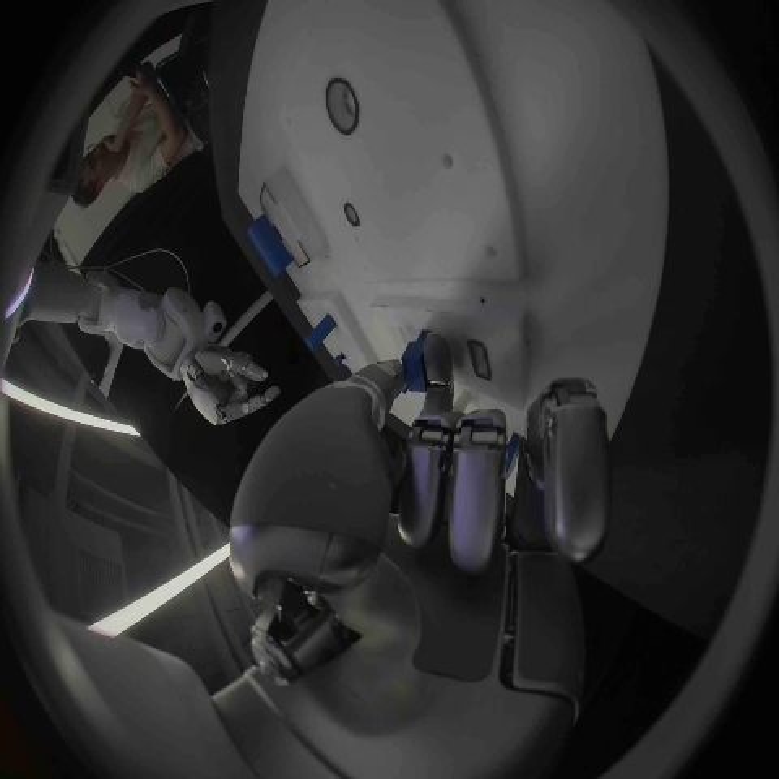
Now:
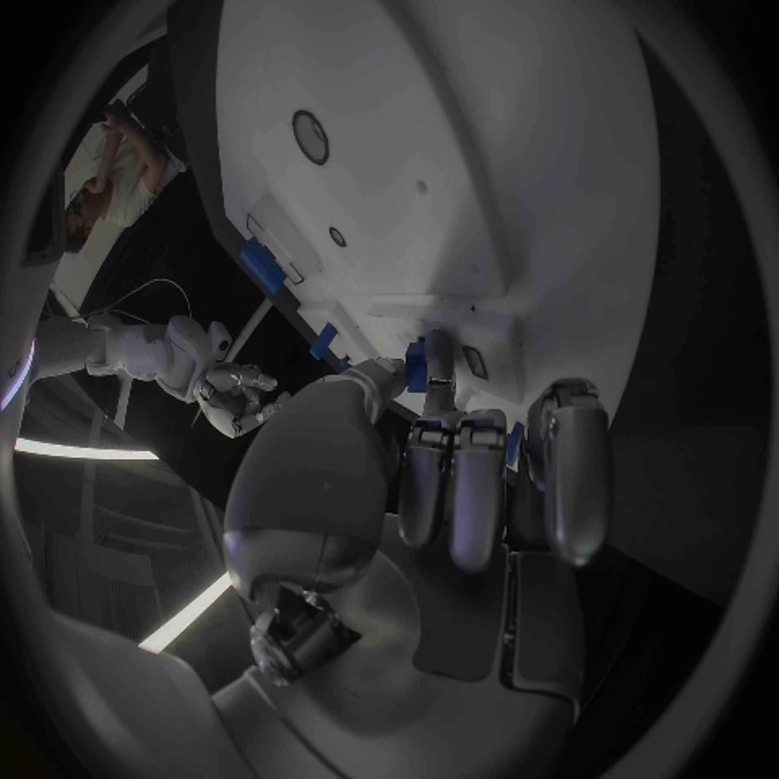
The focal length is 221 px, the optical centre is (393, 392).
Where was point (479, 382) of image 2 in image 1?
[480, 384]
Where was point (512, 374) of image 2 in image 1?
[516, 372]
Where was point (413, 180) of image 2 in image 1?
[439, 153]
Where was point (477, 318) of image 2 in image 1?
[487, 311]
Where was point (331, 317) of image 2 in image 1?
[332, 308]
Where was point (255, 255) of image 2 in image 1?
[262, 234]
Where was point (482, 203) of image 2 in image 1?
[505, 184]
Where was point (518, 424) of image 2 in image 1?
[515, 435]
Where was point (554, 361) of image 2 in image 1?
[561, 362]
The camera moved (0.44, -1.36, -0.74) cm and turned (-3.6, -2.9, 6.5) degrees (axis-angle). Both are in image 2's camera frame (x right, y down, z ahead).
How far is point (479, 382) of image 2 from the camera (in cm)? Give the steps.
Match in image 1: (480, 384)
Lens distortion: small
With the camera's turn undone = (480, 384) rotated by (3.6, 2.9, -6.5) degrees = (491, 359)
Disparity in y = 359 - 382 = -23 px
Pixels from centre = 359 - 392 = -33 px
Depth = (focal length * move down - pixels from centre * move ahead) / disparity = (221 * (-1.36) - (-33) * (-0.74)) / (-23) = (-300.56 - 24.42) / (-23) = -324.98 / (-23) = 14.1 cm
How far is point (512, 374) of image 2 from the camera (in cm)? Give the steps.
Match in image 1: (516, 372)
Lens distortion: too large to triangulate
Depth by eye: about 10.3 cm
